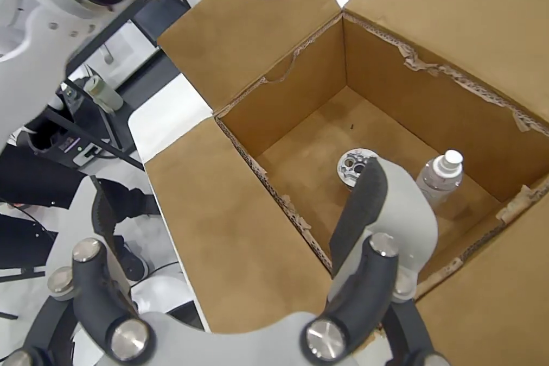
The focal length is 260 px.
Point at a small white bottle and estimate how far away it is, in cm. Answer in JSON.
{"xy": [439, 178], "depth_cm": 26.3}
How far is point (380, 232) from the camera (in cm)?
7.6
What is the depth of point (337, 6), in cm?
36.9
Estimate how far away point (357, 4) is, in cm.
34.8
